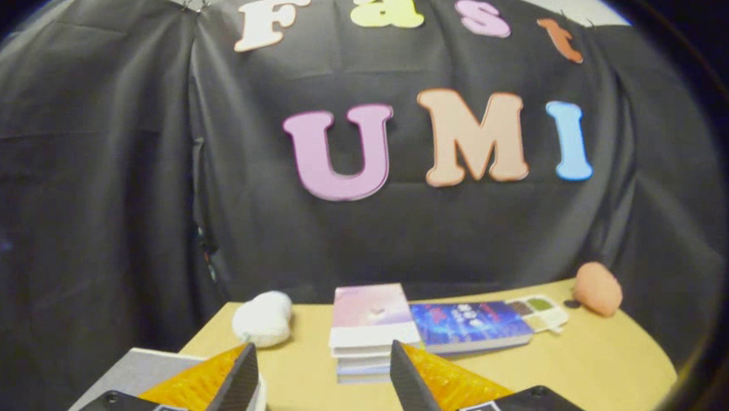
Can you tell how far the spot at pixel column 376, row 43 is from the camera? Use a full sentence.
The spot at pixel column 376, row 43 is at a depth of 777 millimetres.
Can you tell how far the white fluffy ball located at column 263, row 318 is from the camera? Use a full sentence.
The white fluffy ball located at column 263, row 318 is at a depth of 525 millimetres.
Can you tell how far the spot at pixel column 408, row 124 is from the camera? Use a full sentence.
The spot at pixel column 408, row 124 is at a depth of 821 millimetres.
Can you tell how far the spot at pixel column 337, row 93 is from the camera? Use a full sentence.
The spot at pixel column 337, row 93 is at a depth of 809 millimetres.
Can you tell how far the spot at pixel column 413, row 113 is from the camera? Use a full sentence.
The spot at pixel column 413, row 113 is at a depth of 814 millimetres.
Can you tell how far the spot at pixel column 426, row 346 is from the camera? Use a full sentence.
The spot at pixel column 426, row 346 is at a depth of 445 millimetres.
